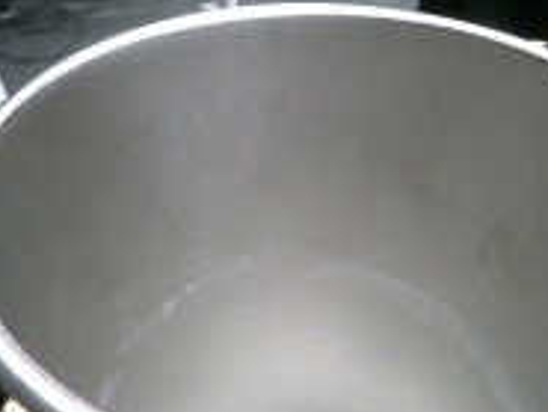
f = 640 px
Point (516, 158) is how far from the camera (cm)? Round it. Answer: Approx. 9 cm.
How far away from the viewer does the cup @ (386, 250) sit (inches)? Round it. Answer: Approx. 4 in.
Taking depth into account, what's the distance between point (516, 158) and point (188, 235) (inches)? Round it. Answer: Approx. 2 in.
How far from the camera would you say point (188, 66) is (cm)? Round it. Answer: Approx. 9 cm.
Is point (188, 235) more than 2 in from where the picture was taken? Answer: Yes.
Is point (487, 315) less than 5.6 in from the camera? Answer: Yes.
